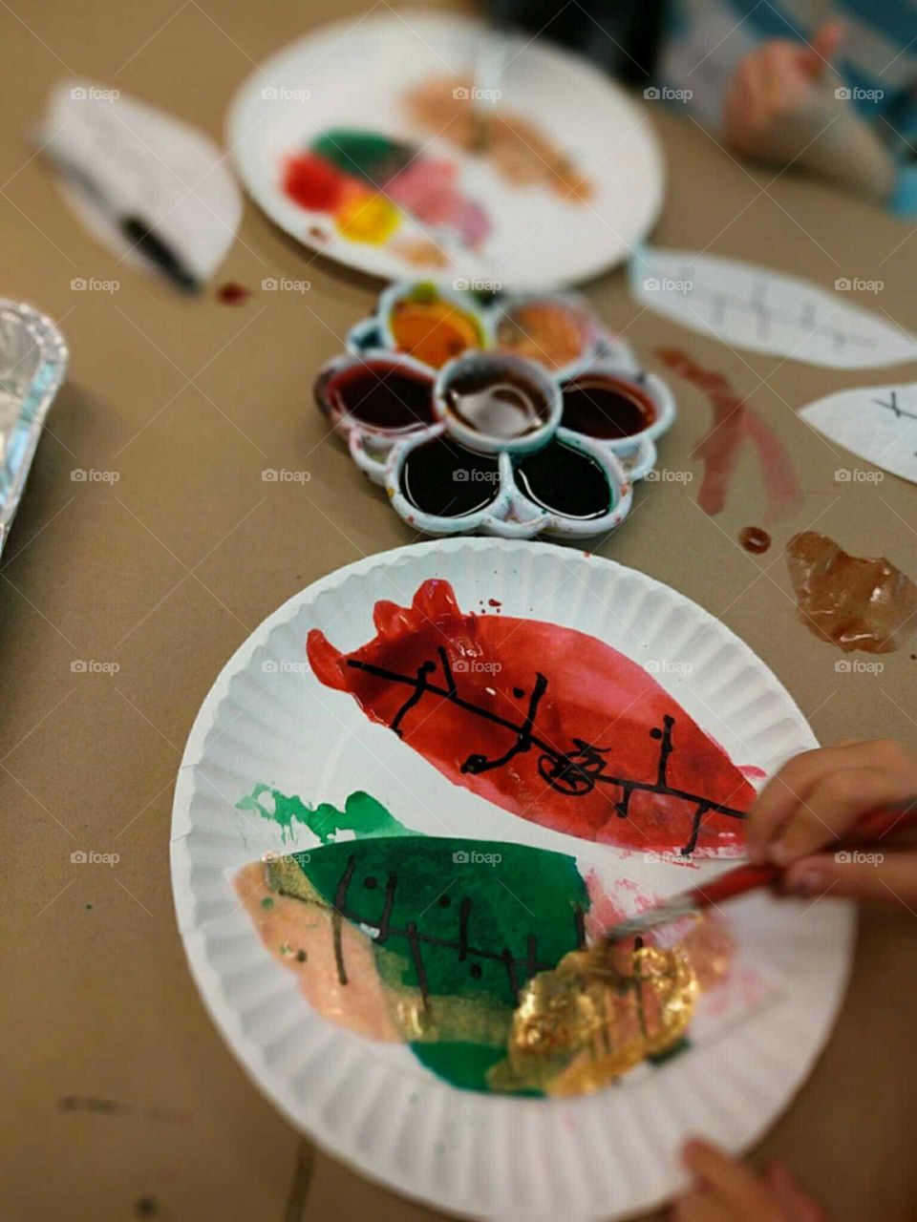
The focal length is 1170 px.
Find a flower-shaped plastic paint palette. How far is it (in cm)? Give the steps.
Location: (494, 413)
Edges: (321, 371), (655, 450)
Span in pixels = √((655 − 321)² + (450 − 371)²) = 343 px
Real span ≈ 15.5 cm
Distance = focal length × real span ÷ span in pixels = 1170 × 15.5 ÷ 343 = 52.9 cm
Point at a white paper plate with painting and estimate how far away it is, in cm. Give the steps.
Location: (448, 152)
Edges: (231, 115), (660, 192)
Span in pixels = √((660 − 231)² + (192 − 115)²) = 436 px
Real span ≈ 23.1 cm
Distance = focal length × real span ÷ span in pixels = 1170 × 23.1 ÷ 436 = 62.0 cm
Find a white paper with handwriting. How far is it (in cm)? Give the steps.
Location: (142, 175)
Edges: (52, 101), (230, 245)
Span in pixels = √((230 − 52)² + (245 − 101)²) = 229 px
Real span ≈ 11.7 cm
Distance = focal length × real span ÷ span in pixels = 1170 × 11.7 ÷ 229 = 59.8 cm
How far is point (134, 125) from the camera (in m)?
0.618
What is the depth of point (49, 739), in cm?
46.5
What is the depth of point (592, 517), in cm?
50.8
